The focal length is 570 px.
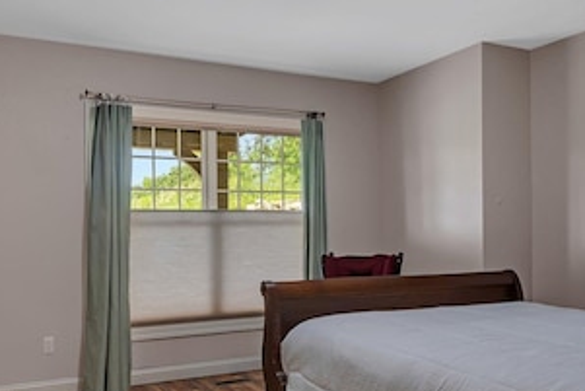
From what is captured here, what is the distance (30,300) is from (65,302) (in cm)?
23

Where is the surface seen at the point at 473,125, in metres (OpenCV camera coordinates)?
(1.33, -0.50, 4.29)

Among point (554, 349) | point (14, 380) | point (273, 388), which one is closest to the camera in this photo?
point (554, 349)

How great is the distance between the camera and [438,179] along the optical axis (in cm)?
461

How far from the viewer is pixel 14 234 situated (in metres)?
3.78

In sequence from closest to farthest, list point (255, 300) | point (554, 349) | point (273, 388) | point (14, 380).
point (554, 349), point (273, 388), point (14, 380), point (255, 300)

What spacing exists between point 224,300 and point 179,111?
154cm

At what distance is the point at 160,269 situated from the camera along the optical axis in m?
4.31

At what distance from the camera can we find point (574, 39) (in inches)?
162

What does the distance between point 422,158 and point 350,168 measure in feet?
2.16

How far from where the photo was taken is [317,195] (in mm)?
4772

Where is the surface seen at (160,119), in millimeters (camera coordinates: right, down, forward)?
(-1026, -573, 4362)

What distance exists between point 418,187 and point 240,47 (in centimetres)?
186

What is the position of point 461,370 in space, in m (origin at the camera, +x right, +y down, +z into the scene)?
(0.52, 0.55, 1.76)

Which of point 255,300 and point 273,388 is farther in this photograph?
point 255,300

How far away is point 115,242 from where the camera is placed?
3.96 meters

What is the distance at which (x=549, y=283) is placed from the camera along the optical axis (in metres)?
4.21

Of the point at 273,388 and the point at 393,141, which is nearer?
the point at 273,388

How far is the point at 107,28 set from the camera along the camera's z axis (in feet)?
12.3

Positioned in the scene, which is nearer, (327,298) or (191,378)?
(327,298)

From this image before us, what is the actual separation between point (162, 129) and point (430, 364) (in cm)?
315

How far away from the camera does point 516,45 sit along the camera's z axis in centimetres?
435

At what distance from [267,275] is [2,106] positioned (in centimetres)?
237
